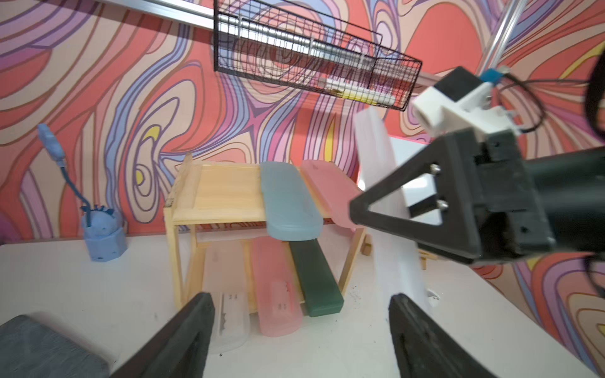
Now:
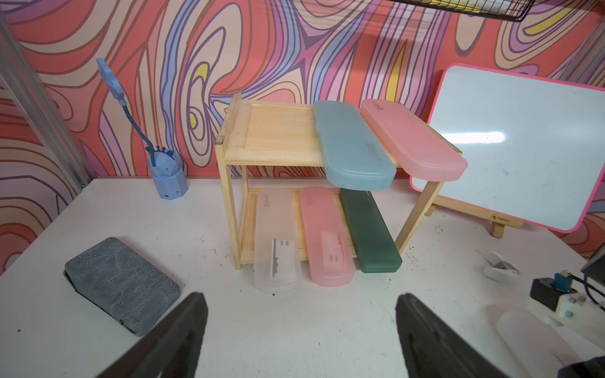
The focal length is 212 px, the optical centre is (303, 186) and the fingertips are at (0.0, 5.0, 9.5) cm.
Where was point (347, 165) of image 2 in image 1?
[284, 221]
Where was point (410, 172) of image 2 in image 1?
[338, 222]
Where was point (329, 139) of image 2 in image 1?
[271, 198]
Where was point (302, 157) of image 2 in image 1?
[247, 214]
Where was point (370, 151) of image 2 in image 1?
[303, 208]
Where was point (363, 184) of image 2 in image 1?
[299, 236]
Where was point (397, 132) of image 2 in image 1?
[328, 189]
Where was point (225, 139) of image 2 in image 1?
[174, 201]
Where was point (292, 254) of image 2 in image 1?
[240, 308]
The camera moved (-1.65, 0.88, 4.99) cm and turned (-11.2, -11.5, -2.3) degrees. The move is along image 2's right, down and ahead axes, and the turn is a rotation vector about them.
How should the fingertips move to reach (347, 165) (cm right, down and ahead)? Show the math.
Match in image 1: (284, 221)
Lens distortion: small
Without the rotation = (284, 221) rotated by (11.2, 11.5, 2.3) degrees = (326, 179)
Parallax in x = 326 - 347 = -21 px
Pixels from centre = 326 - 303 = 23 px
Depth = (focal length * move right - pixels from centre * move ahead) / parallax = (212 * (-1.65) - 23 * 4.99) / (-21) = (-349.8 - 114.77) / (-21) = -464.57 / (-21) = 22.1 cm
Right of the camera ≈ 4.5 cm
Down from the camera ≈ -2.0 cm
From the fingertips = (right, down, depth) - fingertips = (4.5, -2.0, 22.1) - (0.0, 5.0, 9.5) = (4.5, -7.0, 12.6) cm
Between the fingers? no
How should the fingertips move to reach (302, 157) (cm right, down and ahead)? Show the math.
Match in image 1: (247, 214)
Lens distortion: small, but non-square pixels can throw off triangulation
Depth ≈ 25.8 cm
Right of the camera ≈ -0.2 cm
Down from the camera ≈ -3.2 cm
From the fingertips = (right, down, depth) - fingertips = (-0.2, -3.2, 25.8) - (0.0, 5.0, 9.5) = (-0.2, -8.2, 16.3) cm
Between the fingers? no
